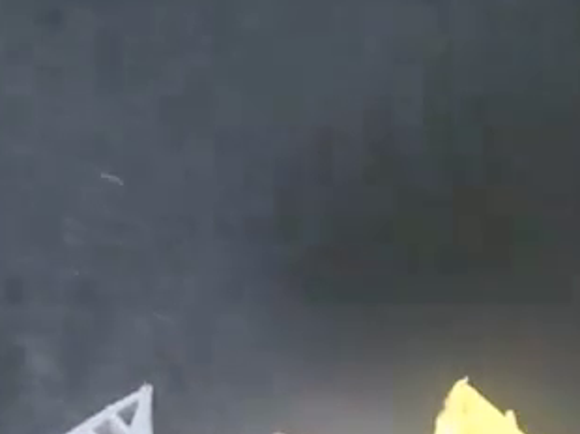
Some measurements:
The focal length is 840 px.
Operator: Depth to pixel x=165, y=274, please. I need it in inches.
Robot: 7 in.
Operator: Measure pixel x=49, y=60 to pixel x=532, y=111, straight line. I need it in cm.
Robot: 9 cm.
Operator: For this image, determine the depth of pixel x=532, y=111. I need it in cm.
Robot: 16 cm.
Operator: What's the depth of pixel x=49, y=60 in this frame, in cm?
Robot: 16 cm.
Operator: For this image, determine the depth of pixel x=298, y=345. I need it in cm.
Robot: 17 cm.
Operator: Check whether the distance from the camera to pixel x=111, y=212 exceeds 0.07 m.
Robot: Yep.
